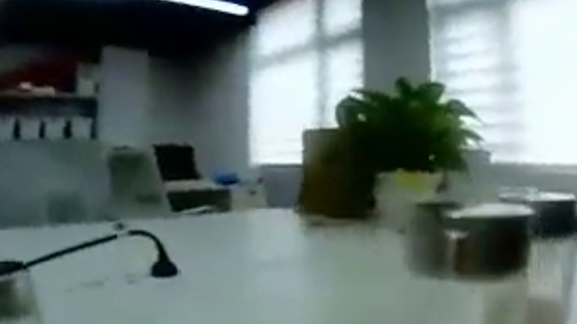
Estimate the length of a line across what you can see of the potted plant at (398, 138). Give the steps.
Physical size ≈ 31.7 cm
Edge pixels: (354, 178), (445, 98)
Size in the image = √((445 − 354)² + (178 − 98)²) = 121 px
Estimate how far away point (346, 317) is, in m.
0.377
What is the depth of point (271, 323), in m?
0.360
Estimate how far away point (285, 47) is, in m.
4.047
